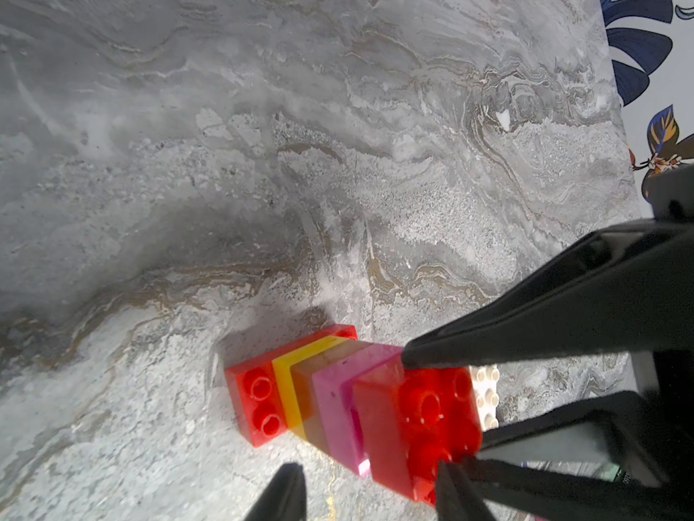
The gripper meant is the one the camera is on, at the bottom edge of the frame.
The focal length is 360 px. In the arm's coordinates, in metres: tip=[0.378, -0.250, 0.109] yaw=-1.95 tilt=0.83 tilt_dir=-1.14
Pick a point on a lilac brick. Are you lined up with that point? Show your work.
Lilac brick: at (332, 381)
Spot straight below the gripper: (266, 421)
Gap right in the picture ≈ 0.008 m
Gap up in the picture ≈ 0.019 m
Picture right, in the arm's axes = (cos(yaw), sin(yaw)) = (cos(-1.95), sin(-1.95)) = (-0.370, -0.929)
Picture up, in the arm's axes = (-sin(yaw), cos(yaw)) = (0.929, -0.370)
Move = gap right × picture right + gap up × picture up = 0.008 × (-0.370, -0.929) + 0.019 × (0.929, -0.370) = (0.015, -0.014) m
New position = tip + move = (0.378, -0.250) + (0.015, -0.014) = (0.393, -0.264) m
Length of the move = √(0.015² + (-0.014)²) = 0.021 m
Lined up (within 0.02 m)? 0.021 ≥ 0.02, so no
